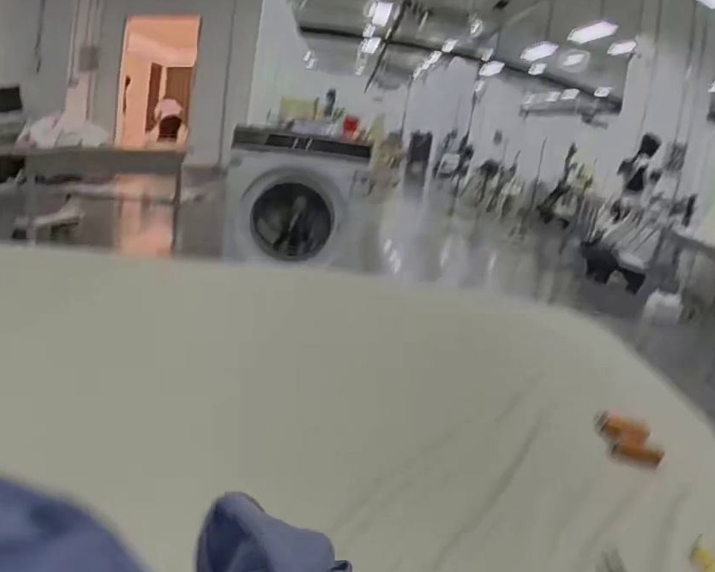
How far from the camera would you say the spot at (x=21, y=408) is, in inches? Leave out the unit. 16.3
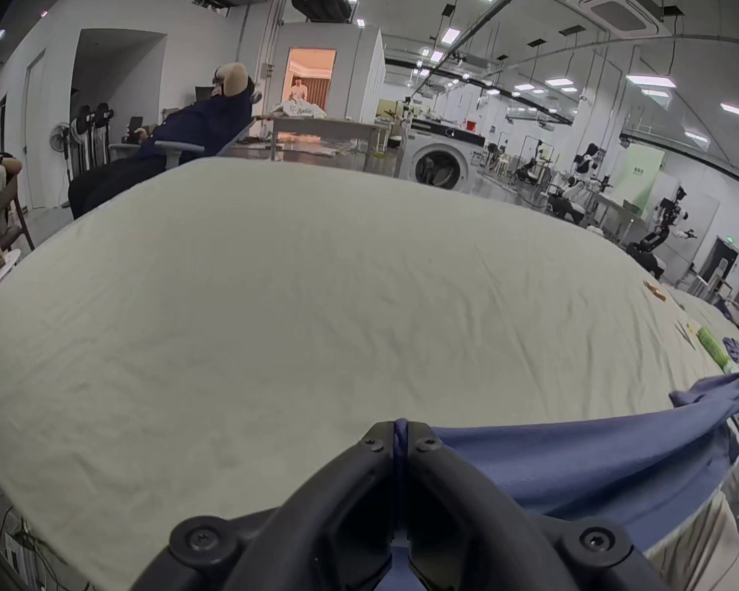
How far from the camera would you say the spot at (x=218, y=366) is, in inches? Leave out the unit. 9.3
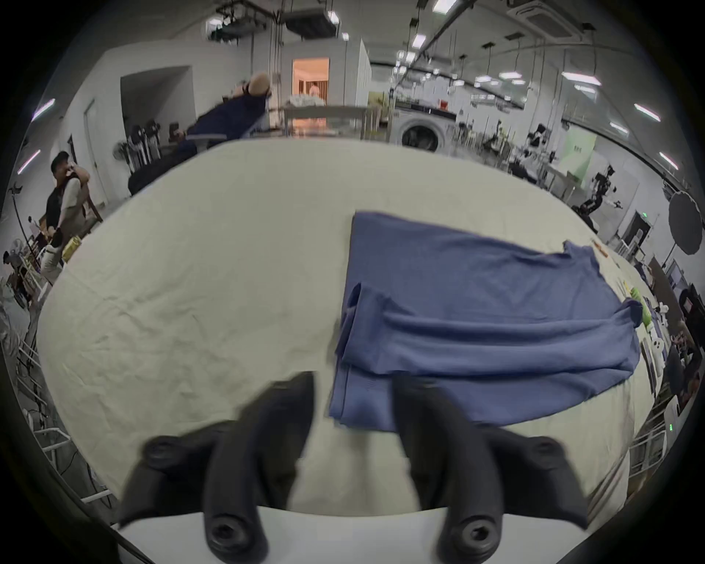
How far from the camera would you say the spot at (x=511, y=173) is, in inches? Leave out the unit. 132.3
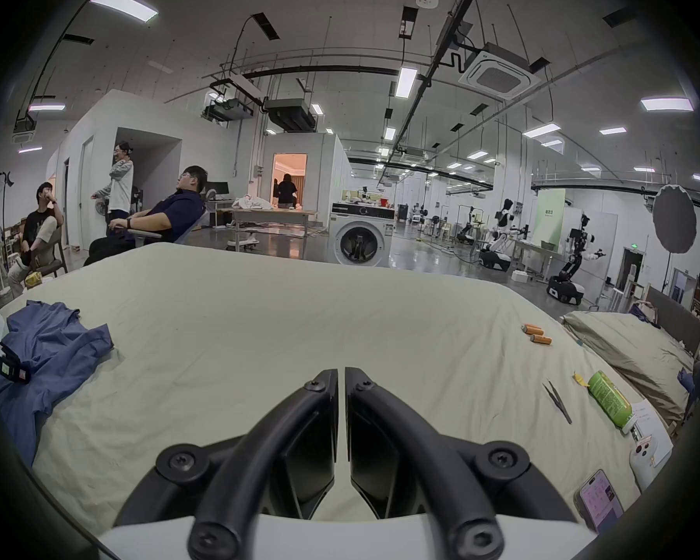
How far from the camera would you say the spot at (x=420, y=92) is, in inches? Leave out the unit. 138.5
